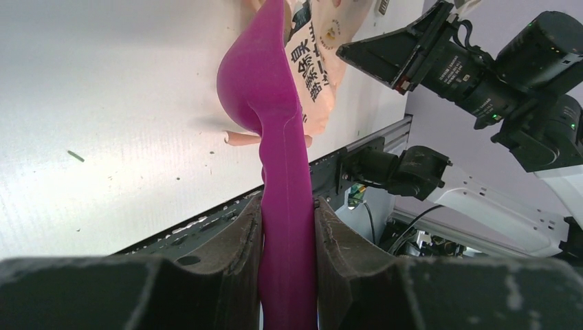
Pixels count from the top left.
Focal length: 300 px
How far away from the viewer does pixel (x=408, y=95) sit? Report lengths in meters. Reply in plain English.
The depth of pixel (x=408, y=95) is 0.803 meters.
From the camera, how far is pixel (x=150, y=88)? Report lengths in meters. Reply in plain English.
In this image, the depth of pixel (x=150, y=88) is roughly 0.225 meters.
What depth would a depth sensor at the camera report for pixel (x=185, y=122)? Report lengths in meters. Reply in plain English.
Pixel (x=185, y=122) appears at a camera distance of 0.257 meters.
Pixel (x=555, y=123): more than 0.6 meters from the lens or not? Reply YES or NO.
NO
